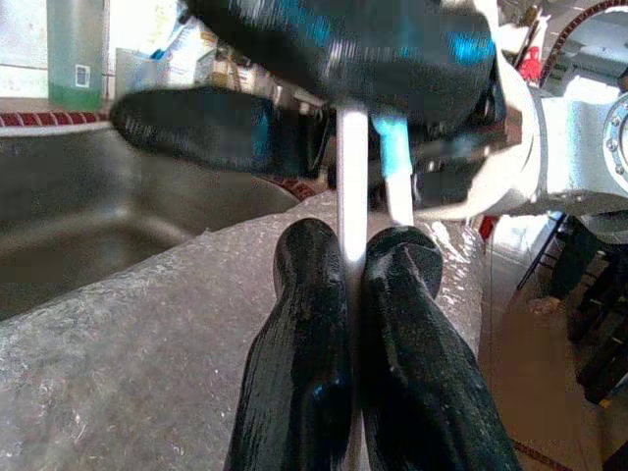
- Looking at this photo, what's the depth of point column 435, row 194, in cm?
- About 13.2 centimetres
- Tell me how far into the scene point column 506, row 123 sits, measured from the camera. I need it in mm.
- About 113 millimetres
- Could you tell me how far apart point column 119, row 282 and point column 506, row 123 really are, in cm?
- About 16.9 centimetres
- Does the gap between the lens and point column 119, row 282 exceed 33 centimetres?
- No
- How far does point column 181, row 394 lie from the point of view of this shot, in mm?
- About 143 millimetres
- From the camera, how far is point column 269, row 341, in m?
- About 0.066 metres
